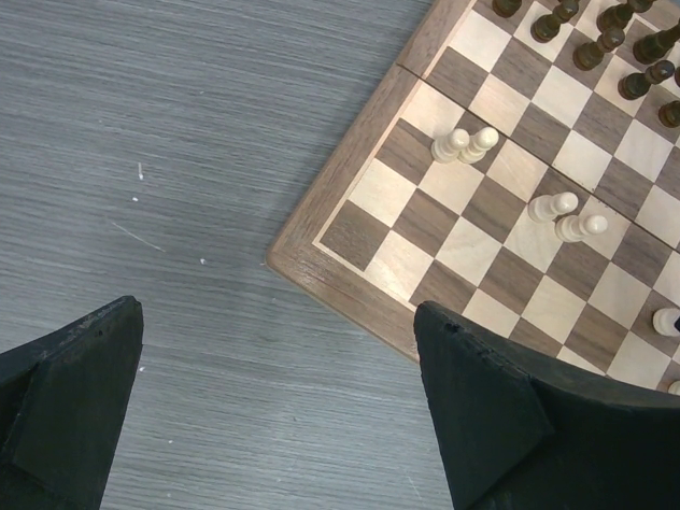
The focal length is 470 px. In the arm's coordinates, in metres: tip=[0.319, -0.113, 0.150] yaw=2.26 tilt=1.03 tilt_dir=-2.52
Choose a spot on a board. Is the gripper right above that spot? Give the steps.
Board: pixel (410, 230)
Where the gripper would land: (257, 317)
Gap right in the image: about 0.088 m
Gap up in the image: about 0.050 m
Image right, in the arm's axes = (cos(yaw), sin(yaw)) = (cos(2.26), sin(2.26)) = (-0.636, 0.772)
Image up, in the arm's axes = (-sin(yaw), cos(yaw)) = (-0.772, -0.636)
Move = gap right * image right + gap up * image up = 0.088 * (-0.636, 0.772) + 0.050 * (-0.772, -0.636) = (-0.095, 0.036) m
New position = tip + move = (0.319, -0.113) + (-0.095, 0.036) = (0.224, -0.077) m
Length of the move = sqrt((-0.095)^2 + 0.036^2) = 0.102 m
Lined up (within 0.02 m)? 0.102 >= 0.02, so no
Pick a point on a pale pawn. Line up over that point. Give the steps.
Pale pawn: pixel (549, 206)
Where the gripper would land: (257, 317)
Gap right in the image: about 0.164 m
Gap up in the image: about 0.062 m
Image right, in the arm's axes = (cos(yaw), sin(yaw)) = (cos(2.26), sin(2.26)) = (-0.636, 0.772)
Image up, in the arm's axes = (-sin(yaw), cos(yaw)) = (-0.772, -0.636)
Move = gap right * image right + gap up * image up = 0.164 * (-0.636, 0.772) + 0.062 * (-0.772, -0.636) = (-0.152, 0.087) m
New position = tip + move = (0.319, -0.113) + (-0.152, 0.087) = (0.167, -0.026) m
Length of the move = sqrt((-0.152)^2 + 0.087^2) = 0.175 m
Lined up to begin with (within 0.02 m)? 0.175 >= 0.02, so no
